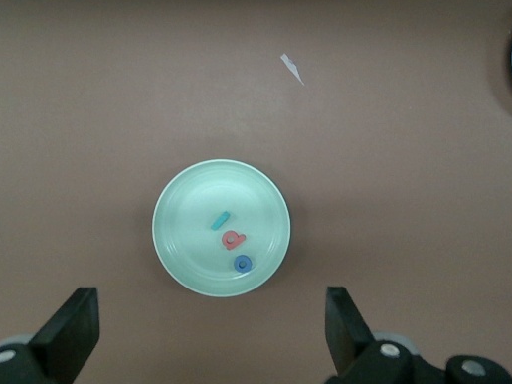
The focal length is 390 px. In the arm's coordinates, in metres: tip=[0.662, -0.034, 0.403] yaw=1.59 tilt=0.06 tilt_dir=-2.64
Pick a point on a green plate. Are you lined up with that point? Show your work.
Green plate: pixel (213, 187)
Spot straight below the gripper: (239, 181)
Offset right in the image ~ -0.038 m
Offset up in the image ~ -0.007 m
Image right, in the arm's axes = (cos(yaw), sin(yaw)) = (cos(1.59), sin(1.59)) = (-0.019, 1.000)
Image up, in the arm's axes = (-sin(yaw), cos(yaw)) = (-1.000, -0.019)
Move = offset right * image right + offset up * image up = -0.038 * (-0.019, 1.000) + (-0.007) * (-1.000, -0.019) = (0.008, -0.038) m
Goal = tip + move = (0.662, -0.034) + (0.008, -0.038) = (0.670, -0.072) m
Length of the move = sqrt(0.008**2 + (-0.038)**2) = 0.039 m
Lined up (within 0.02 m)? 0.039 >= 0.02, so no
